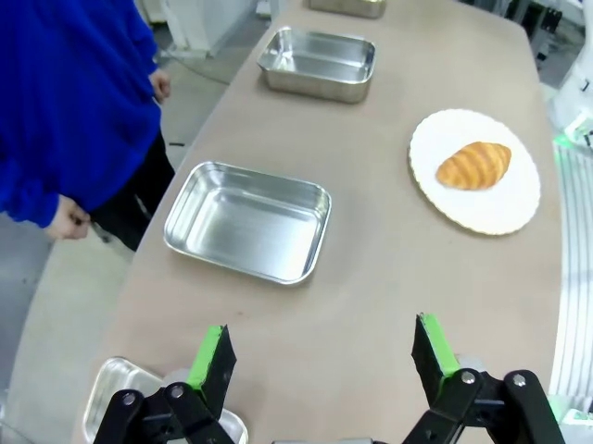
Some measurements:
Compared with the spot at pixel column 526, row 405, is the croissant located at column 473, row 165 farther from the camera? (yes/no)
yes
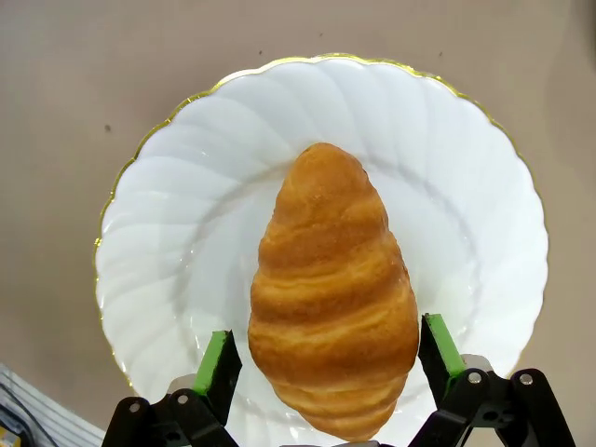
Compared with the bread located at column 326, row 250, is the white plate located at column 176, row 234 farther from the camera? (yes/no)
yes
